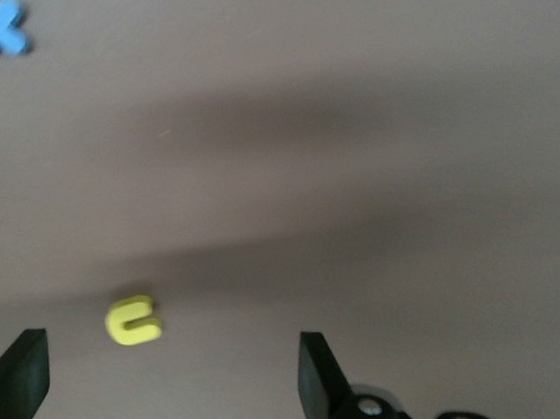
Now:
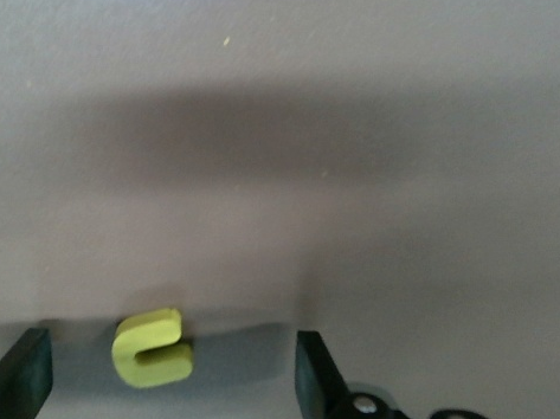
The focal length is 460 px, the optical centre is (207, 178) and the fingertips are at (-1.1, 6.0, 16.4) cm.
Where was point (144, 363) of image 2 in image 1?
[128, 328]
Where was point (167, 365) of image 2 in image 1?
[145, 328]
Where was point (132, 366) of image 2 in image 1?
[119, 330]
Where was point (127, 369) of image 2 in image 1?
[118, 332]
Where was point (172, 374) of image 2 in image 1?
[150, 335]
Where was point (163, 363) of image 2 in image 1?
[142, 327]
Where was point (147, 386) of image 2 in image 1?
[131, 343]
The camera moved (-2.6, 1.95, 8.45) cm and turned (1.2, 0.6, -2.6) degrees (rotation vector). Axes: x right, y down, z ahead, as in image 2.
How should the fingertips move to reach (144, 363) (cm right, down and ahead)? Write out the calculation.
Same point in image 1: (128, 328)
Lens distortion: small
Corrected for the turn = (128, 328) rotated by (-1.2, -0.6, 2.6) degrees = (115, 335)
Parallax in x = 115 - 144 = -29 px
Pixels from centre = 115 - 207 = -92 px
Depth = (focal length * move right - pixels from centre * move ahead) / parallax = (460 * (-2.6) - (-92) * 8.45) / (-29) = (-1196 - (-777.4)) / (-29) = -418.6 / (-29) = 14.4 cm
Right of the camera = (x - centre x) * depth / focal length = (144 - 207) * 14.4 / 460 = -2.0 cm
Down from the camera = (y - centre y) * depth / focal length = (363 - 178) * 14.4 / 460 = 5.8 cm
From the fingertips = (right, down, depth) - fingertips = (-2.0, 5.8, 14.4) - (-1.1, 6.0, 16.4) = (-0.9, -0.2, -2.0) cm
Between the fingers? yes
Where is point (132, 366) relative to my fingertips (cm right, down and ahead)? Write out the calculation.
Same point in image 1: (119, 330)
Lens distortion: small
Corrected for the turn = (119, 330) rotated by (-1.2, -0.6, 2.6) degrees = (106, 337)
Parallax in y = 337 - 366 = -29 px
Pixels from centre = 337 - 178 = 159 px
Depth = (focal length * move down - pixels from centre * move ahead) / parallax = (460 * 1.95 - 159 * 8.45) / (-29) = (897 - 1343.55) / (-29) = -446.55 / (-29) = 15.4 cm
Right of the camera = (x - centre x) * depth / focal length = (132 - 207) * 15.4 / 460 = -2.5 cm
Down from the camera = (y - centre y) * depth / focal length = (366 - 178) * 15.4 / 460 = 6.3 cm
From the fingertips = (right, down, depth) - fingertips = (-2.5, 6.3, 15.4) - (-1.1, 6.0, 16.4) = (-1.4, 0.3, -1.0) cm
Between the fingers? yes
